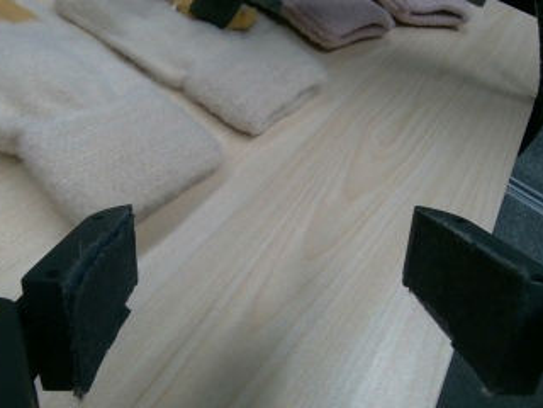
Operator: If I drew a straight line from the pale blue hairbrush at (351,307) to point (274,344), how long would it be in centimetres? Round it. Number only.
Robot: Not in this picture.
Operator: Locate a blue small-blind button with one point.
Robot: Not found.
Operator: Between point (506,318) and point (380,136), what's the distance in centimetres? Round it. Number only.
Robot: 16
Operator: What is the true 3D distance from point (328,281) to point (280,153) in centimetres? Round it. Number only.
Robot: 7
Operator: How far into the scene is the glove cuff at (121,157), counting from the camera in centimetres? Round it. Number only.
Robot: 15
